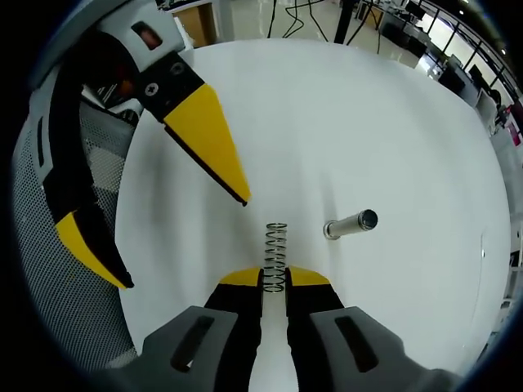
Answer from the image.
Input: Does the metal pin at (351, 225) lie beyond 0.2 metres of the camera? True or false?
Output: False.
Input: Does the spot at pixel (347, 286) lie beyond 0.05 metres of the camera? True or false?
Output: True.
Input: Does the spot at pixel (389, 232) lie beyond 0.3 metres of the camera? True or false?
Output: False.
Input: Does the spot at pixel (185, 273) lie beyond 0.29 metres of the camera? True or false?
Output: False.
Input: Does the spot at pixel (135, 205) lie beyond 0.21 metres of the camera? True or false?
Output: False.
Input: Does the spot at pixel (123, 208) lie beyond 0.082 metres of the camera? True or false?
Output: True.
